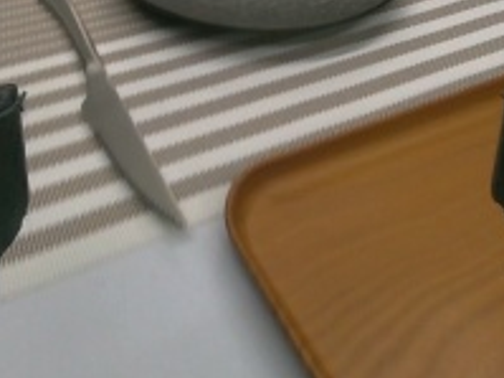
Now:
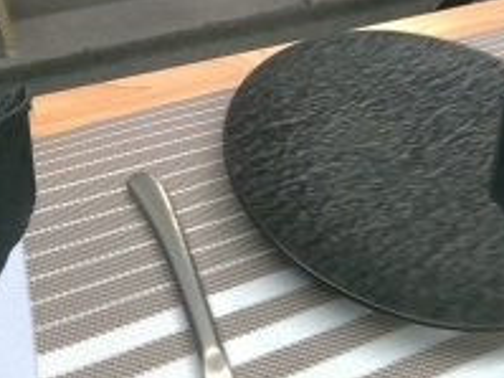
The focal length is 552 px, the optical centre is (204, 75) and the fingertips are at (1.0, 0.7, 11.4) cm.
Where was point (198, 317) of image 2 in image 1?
[85, 51]
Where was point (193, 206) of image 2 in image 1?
[90, 5]
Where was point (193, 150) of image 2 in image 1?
out of view
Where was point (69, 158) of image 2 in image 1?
out of view
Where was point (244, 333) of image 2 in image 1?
[120, 60]
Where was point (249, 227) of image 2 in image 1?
[133, 11]
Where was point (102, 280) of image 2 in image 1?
[14, 42]
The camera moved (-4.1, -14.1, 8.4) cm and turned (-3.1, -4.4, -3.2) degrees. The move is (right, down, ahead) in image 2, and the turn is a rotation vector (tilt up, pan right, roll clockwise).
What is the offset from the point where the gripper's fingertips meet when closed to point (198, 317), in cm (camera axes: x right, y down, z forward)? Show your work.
In image 1: (85, 51)
Lens distortion: small
Without the rotation = (85, 51) rotated by (3.1, 4.4, 3.2) degrees = (131, 16)
Disparity in y = 16 - 317 = -301 px
Pixels from centre = 16 - 75 = -59 px
Depth = (focal length × move down - pixels from centre × move ahead) / disparity = (552 × (-14.1) - (-59) × 8.4) / (-301) = (-7783.2 - (-495.6)) / (-301) = -7287.6 / (-301) = 24.2 cm
Right of the camera = (x - centre x) × depth / focal length = (198 - 204) × 24.2 / 552 = -0.3 cm
Down from the camera = (y - centre y) × depth / focal length = (317 - 75) × 24.2 / 552 = 10.6 cm
From the fingertips = (right, down, depth) - fingertips = (-0.3, 10.6, 24.2) - (1.0, 0.7, 11.4) = (-1.3, 9.9, 12.8) cm
Between the fingers? no
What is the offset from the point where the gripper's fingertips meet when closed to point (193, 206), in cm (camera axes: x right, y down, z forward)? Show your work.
In image 1: (90, 5)
Lens distortion: small
Without the rotation = (90, 5) rotated by (3.1, 4.4, 3.2) degrees = (138, -30)
Disparity in y = -30 - 206 = -236 px
Pixels from centre = -30 - 75 = -105 px
Depth = (focal length × move down - pixels from centre × move ahead) / disparity = (552 × (-14.1) - (-105) × 8.4) / (-236) = (-7783.2 - (-882)) / (-236) = -6901.2 / (-236) = 29.2 cm
Right of the camera = (x - centre x) × depth / focal length = (193 - 204) × 29.2 / 552 = -0.6 cm
Down from the camera = (y - centre y) × depth / focal length = (206 - 75) × 29.2 / 552 = 6.9 cm
From the fingertips = (right, down, depth) - fingertips = (-0.6, 6.9, 29.2) - (1.0, 0.7, 11.4) = (-1.6, 6.2, 17.8) cm
Between the fingers? no
